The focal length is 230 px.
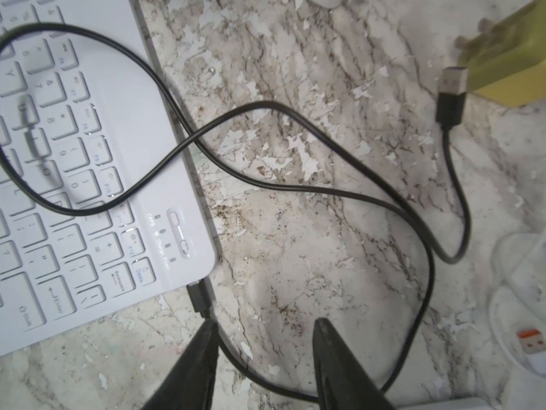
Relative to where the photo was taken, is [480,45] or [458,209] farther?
[458,209]

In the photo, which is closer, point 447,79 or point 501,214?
point 447,79

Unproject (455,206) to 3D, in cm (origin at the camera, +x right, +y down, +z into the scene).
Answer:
(11.9, 0.1, 15.7)

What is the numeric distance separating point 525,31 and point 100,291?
9.87 inches

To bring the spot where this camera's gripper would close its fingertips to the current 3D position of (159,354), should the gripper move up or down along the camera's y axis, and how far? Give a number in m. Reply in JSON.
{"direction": "down", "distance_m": 0.033}

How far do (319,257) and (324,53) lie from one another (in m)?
0.115

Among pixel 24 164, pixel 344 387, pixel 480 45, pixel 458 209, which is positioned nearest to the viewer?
pixel 344 387

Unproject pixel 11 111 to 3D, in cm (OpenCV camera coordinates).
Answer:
(-13.6, -4.5, 11.1)

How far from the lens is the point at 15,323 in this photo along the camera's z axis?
11.8cm

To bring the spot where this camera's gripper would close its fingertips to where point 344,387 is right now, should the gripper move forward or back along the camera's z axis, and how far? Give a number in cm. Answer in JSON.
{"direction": "back", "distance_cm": 3.0}

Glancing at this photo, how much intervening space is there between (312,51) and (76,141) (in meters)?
0.141

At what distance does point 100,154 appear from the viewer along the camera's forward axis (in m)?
0.118

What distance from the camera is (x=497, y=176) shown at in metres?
0.161

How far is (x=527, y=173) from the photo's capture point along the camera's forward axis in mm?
164

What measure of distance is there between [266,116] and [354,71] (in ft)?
0.198

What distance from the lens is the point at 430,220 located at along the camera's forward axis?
155mm

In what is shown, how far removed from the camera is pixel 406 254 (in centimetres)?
15.3

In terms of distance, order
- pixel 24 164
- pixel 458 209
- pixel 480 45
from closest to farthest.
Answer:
pixel 24 164 < pixel 480 45 < pixel 458 209

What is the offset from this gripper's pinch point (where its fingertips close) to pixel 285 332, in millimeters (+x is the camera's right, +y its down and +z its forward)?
(13, 23, 48)

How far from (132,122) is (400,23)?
6.68 inches

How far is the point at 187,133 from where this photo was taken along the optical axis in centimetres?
13.0

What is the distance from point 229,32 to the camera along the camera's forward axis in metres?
0.131

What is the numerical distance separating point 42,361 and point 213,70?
18.5 cm

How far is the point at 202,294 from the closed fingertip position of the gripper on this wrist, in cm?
5.0

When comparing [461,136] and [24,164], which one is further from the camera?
[461,136]

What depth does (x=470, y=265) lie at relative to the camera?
16.1 centimetres

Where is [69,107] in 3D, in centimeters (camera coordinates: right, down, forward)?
(-10.9, -4.8, 11.6)
